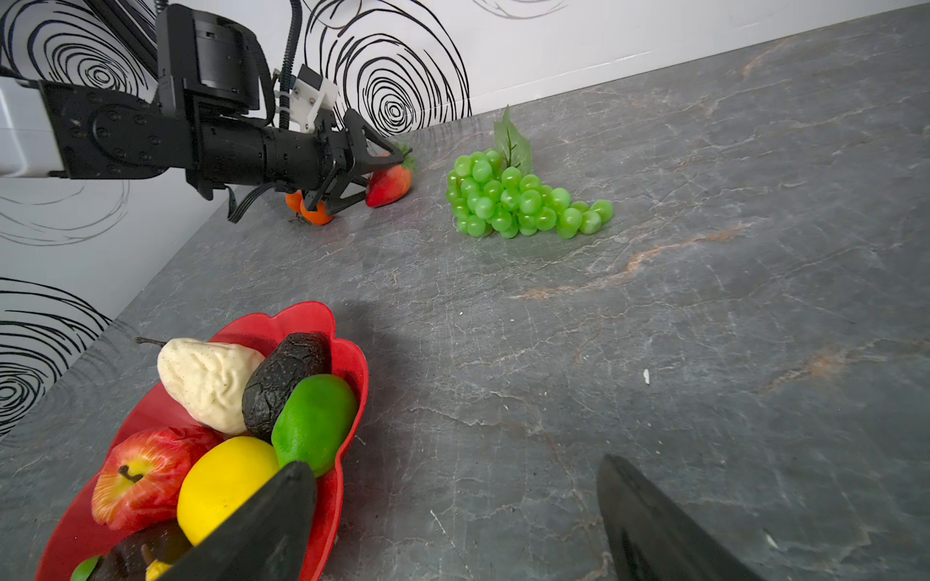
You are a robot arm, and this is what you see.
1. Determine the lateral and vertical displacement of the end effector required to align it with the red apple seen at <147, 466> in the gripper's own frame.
20.5 cm left, 11.1 cm down
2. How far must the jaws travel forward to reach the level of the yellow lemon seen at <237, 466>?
7.1 cm
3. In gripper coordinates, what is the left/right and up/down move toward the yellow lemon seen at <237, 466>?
13.1 cm left, 9.3 cm down
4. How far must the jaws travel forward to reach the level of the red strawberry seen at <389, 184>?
37.4 cm
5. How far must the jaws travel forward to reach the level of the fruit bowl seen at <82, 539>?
7.4 cm
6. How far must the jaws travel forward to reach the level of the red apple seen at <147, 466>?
8.5 cm
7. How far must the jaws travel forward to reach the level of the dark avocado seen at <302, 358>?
14.0 cm
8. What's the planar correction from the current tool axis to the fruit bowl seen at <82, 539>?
26.7 cm left, 17.0 cm down
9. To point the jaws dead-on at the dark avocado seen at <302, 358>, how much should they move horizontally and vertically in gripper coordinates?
11.5 cm left, 7.0 cm down
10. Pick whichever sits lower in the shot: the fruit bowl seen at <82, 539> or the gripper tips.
the fruit bowl seen at <82, 539>
